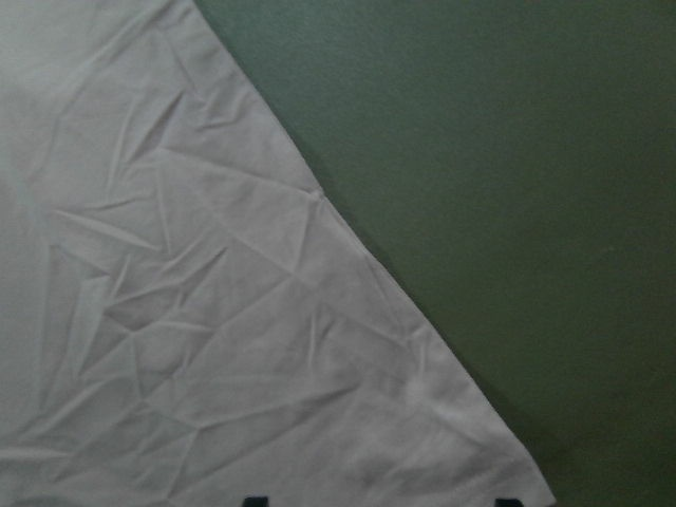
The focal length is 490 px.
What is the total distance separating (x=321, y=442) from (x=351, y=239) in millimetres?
84

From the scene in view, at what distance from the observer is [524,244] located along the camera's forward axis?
0.645ft

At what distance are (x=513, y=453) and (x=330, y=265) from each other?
0.103 metres

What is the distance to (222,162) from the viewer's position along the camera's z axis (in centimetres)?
21.6

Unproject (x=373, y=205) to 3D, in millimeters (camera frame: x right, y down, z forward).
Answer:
(14, -20, 206)

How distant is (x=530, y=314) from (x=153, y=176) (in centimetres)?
17.2

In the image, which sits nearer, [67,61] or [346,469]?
[346,469]

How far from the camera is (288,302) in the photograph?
0.206 m

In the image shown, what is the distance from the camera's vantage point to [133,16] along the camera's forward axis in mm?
230

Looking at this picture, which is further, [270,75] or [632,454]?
[270,75]

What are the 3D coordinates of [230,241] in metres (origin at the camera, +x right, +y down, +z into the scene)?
(-0.047, -0.005, 0.212)

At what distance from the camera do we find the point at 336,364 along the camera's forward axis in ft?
0.657

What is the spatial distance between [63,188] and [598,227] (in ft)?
0.761

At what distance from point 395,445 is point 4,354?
178 millimetres

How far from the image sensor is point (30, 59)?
23.5 cm

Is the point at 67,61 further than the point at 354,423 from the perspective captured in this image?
Yes

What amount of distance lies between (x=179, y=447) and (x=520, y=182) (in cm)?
18.0

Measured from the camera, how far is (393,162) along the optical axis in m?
0.207

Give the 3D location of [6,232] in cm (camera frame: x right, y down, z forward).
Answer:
(-15.4, -0.9, 22.6)

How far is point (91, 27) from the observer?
0.232m

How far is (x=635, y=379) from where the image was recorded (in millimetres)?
186
